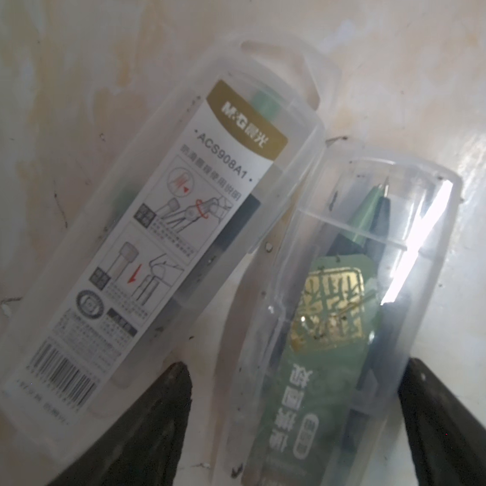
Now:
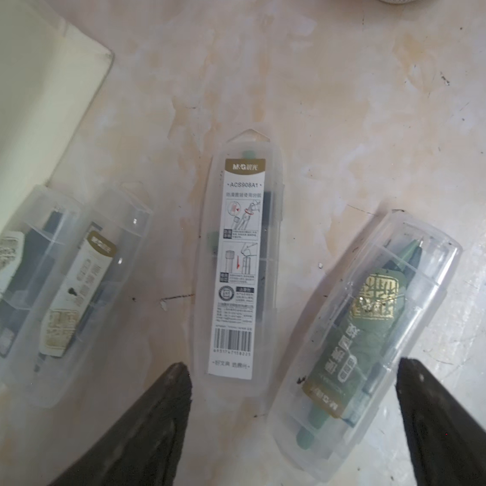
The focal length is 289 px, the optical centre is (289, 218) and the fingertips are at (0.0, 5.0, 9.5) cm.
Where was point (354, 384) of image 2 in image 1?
[323, 456]
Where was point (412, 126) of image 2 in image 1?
out of view
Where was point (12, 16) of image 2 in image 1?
out of view
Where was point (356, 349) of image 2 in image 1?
[314, 403]
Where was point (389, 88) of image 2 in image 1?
out of view
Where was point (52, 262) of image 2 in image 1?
out of view
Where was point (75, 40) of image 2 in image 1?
out of view
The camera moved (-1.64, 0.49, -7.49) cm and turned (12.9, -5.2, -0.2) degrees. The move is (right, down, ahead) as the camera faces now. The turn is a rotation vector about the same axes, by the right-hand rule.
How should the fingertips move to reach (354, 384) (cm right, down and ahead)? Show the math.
In image 1: (323, 456)
Lens distortion: small
With the camera's turn undone = (323, 456) rotated by (-12.9, 5.2, 0.2) degrees = (362, 599)
Disparity in y = 599 - 384 = 215 px
Pixels from centre = 599 - 218 = 381 px
Depth = (focal length * move down - pixels from centre * move ahead) / disparity = (289 * 0.49 - 381 * (-7.49)) / 215 = (141.61 - (-2853.69)) / 215 = 2995.3 / 215 = 13.9 cm
Right of the camera ≈ 3.1 cm
Down from the camera ≈ 7.5 cm
Offset = (right, down, depth) - fingertips = (3.1, 7.5, 13.9) - (0.0, 5.0, 9.5) = (3.1, 2.5, 4.4) cm
Between the fingers? no
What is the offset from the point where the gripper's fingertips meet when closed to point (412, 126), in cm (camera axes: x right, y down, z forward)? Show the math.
In image 1: out of view, so can't triangulate
Depth by eye ≈ 17.2 cm
Right of the camera ≈ 7.3 cm
Down from the camera ≈ -5.1 cm
Offset = (right, down, depth) - fingertips = (7.3, -5.1, 17.2) - (0.0, 5.0, 9.5) = (7.3, -10.1, 7.7) cm
Between the fingers? no
